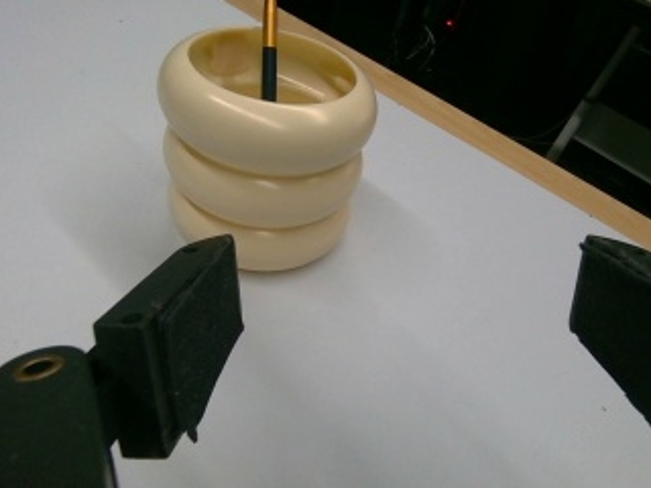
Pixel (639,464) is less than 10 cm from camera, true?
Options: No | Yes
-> No
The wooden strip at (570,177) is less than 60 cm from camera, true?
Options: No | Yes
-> Yes
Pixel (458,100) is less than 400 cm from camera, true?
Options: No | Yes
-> Yes
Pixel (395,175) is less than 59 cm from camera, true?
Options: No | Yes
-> Yes
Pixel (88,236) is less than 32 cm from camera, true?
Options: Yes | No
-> Yes
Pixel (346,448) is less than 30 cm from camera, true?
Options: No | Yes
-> Yes
